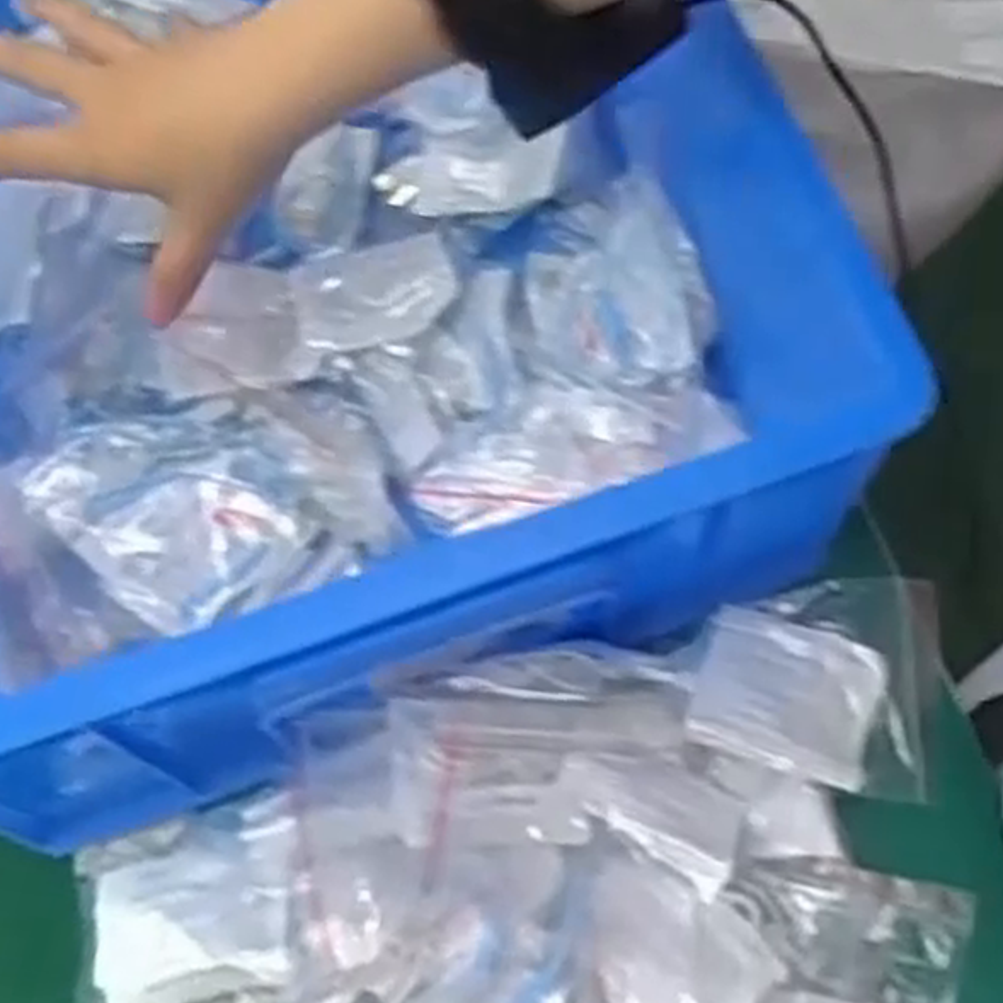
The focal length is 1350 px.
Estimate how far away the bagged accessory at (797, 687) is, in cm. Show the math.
Opposite edges: (685, 679), (940, 679)
True size ≈ 10.0 cm
Size in pixels = 940 − 685 = 255 px
Distance = focal length × true size / size in pixels = 1350 × 10.0 / 255 = 52.9 cm
